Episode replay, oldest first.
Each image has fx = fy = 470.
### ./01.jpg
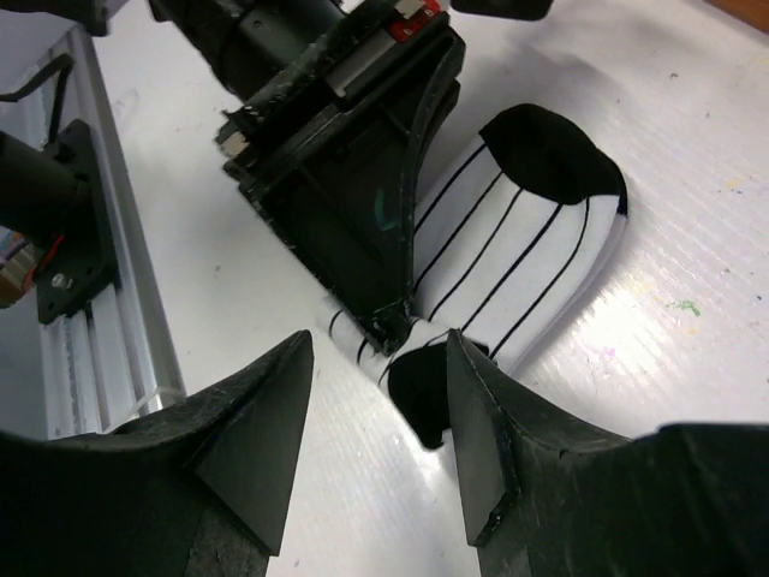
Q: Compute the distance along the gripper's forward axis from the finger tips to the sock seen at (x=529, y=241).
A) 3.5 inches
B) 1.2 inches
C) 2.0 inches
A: C
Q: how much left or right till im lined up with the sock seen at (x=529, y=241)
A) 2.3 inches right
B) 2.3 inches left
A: A
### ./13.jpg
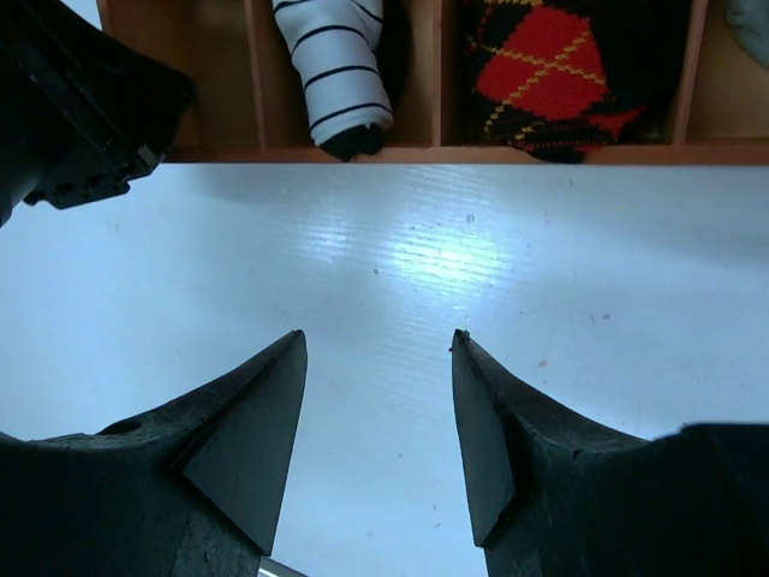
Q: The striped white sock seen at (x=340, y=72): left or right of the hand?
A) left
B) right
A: A
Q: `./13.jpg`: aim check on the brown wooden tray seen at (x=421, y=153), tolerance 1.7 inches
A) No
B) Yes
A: B
